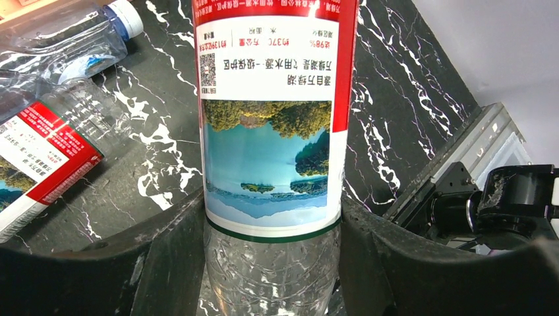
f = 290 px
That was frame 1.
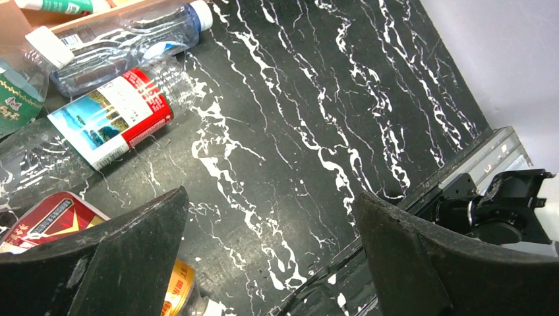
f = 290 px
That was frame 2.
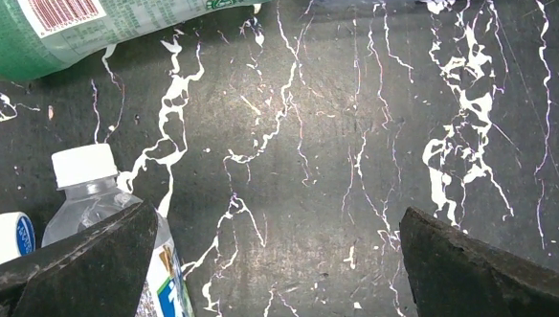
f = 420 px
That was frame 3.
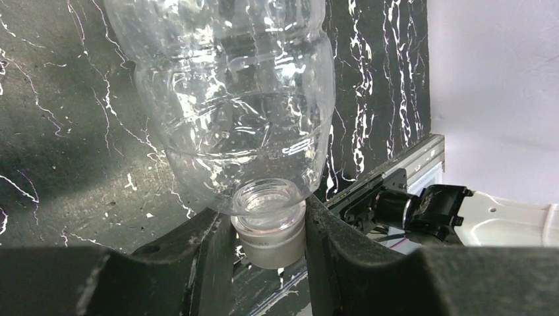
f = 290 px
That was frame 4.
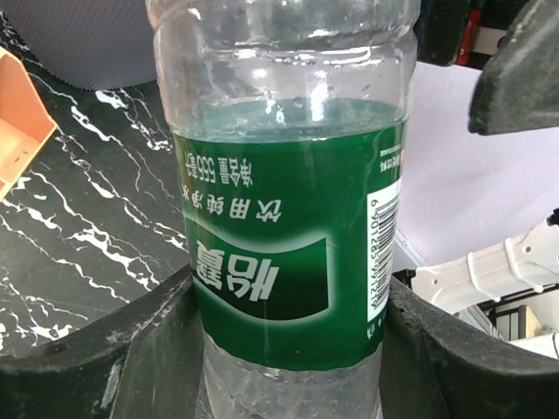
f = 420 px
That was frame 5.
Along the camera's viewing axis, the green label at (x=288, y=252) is 4 inches out.
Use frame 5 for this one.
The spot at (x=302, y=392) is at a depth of 4 inches.
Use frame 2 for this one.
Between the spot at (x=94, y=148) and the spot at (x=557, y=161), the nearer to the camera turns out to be the spot at (x=94, y=148).
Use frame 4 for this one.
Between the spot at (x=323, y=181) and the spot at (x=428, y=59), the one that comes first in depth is the spot at (x=323, y=181).
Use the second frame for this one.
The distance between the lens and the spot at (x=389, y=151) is 18 inches.
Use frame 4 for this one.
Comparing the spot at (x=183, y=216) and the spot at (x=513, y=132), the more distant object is the spot at (x=513, y=132).
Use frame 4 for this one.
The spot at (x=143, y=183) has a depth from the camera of 10 inches.
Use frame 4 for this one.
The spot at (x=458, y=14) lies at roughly 21 inches from the camera.
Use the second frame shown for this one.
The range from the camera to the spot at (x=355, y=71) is 18 inches.
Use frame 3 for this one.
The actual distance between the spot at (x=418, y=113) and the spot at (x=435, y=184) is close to 2 inches.
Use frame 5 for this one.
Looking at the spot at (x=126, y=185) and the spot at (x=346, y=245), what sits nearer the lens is the spot at (x=346, y=245).
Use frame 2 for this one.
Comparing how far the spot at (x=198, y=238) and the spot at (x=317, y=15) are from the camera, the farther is the spot at (x=317, y=15).
